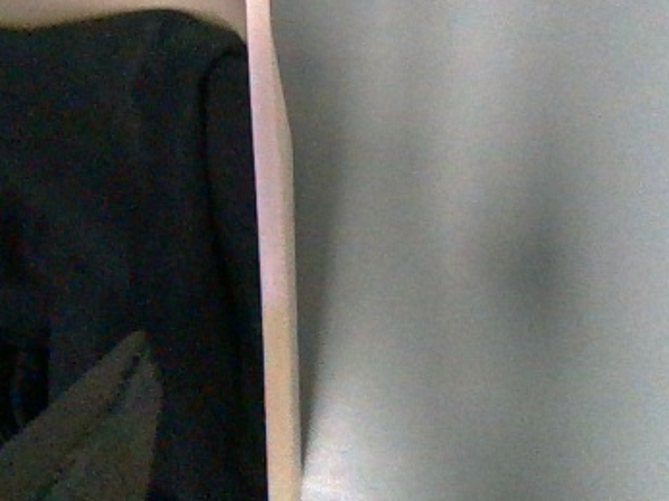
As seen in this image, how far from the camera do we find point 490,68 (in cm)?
32.7

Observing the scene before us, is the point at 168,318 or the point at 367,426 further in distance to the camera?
the point at 367,426

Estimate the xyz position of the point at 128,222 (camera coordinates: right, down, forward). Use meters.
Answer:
(-0.068, -0.010, 0.255)

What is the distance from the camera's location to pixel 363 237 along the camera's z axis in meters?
0.33

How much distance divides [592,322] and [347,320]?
106 millimetres

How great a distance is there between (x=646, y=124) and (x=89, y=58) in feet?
0.76

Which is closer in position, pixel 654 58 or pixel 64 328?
pixel 64 328

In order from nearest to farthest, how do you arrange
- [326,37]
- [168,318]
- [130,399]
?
[130,399] → [168,318] → [326,37]

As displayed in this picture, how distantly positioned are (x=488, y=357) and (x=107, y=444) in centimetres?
25.9

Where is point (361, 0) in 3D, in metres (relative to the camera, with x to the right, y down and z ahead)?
(0.012, -0.107, 0.322)

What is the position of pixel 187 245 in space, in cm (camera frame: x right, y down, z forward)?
(-4.7, -0.2, 24.9)

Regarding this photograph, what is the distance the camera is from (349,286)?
0.33 m

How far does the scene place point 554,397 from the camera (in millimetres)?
332

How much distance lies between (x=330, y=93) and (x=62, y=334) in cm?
14.4

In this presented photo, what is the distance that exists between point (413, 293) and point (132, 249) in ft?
0.41

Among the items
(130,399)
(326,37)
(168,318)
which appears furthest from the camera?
(326,37)

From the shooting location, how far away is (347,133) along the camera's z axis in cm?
32.4

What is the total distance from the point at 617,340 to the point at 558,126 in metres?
0.10

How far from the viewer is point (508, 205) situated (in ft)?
1.08

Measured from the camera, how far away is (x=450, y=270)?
1.077ft

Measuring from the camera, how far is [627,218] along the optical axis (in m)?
0.33

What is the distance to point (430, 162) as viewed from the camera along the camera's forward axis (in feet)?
1.07

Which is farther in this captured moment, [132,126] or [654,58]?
[654,58]
